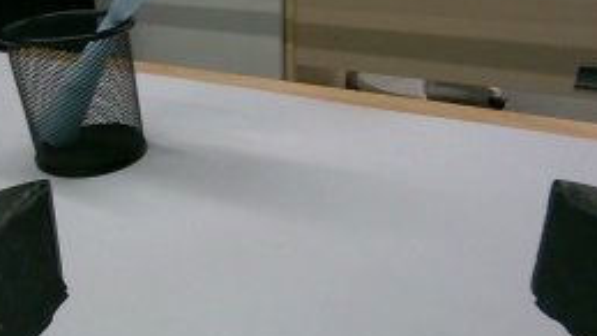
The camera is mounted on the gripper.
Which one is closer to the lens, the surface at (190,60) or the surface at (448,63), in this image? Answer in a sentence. The surface at (448,63) is closer.
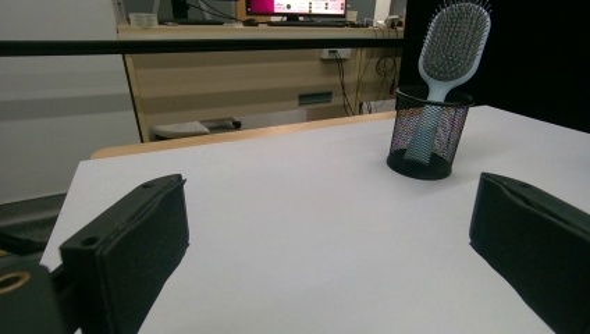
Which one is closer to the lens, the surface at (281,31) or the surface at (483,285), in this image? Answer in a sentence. The surface at (483,285) is closer.
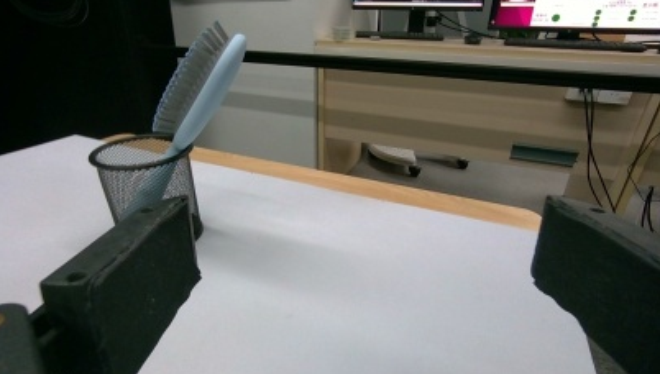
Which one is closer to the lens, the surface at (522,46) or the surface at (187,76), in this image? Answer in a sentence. The surface at (187,76) is closer.
